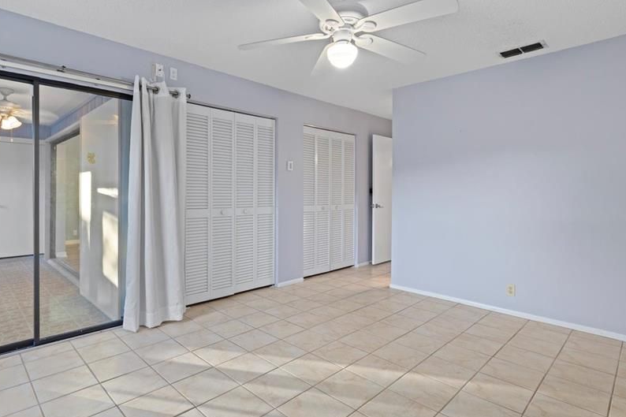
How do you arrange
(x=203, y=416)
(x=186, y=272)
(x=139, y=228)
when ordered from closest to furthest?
(x=203, y=416), (x=139, y=228), (x=186, y=272)

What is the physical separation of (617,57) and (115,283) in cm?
479

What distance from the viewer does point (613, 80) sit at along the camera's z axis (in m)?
3.41

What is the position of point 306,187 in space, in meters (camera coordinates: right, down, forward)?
(-0.11, -0.29, 5.12)

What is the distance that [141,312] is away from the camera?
329 cm

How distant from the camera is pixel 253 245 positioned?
14.6 feet

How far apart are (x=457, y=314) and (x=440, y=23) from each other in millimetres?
2666

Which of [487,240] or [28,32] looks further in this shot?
[487,240]

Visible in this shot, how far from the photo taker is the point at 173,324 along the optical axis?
3.35m

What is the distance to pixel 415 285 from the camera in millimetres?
4643

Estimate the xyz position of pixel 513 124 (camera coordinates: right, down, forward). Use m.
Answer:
(1.94, -0.82, 3.91)

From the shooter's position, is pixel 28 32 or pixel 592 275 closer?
pixel 28 32

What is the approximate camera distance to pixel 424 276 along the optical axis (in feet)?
15.0

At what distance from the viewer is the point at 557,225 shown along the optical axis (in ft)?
12.1

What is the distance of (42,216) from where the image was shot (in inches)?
116

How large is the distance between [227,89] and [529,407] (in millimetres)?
3651

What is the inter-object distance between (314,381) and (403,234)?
8.53ft

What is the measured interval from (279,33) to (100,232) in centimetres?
247

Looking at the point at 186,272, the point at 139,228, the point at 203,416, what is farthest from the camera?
the point at 186,272

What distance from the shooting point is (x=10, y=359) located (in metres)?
2.56

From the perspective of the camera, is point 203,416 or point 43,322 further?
point 43,322

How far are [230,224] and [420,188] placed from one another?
2229 mm

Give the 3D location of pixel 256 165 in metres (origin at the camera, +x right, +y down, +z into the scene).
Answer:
(-0.68, -0.50, 4.45)
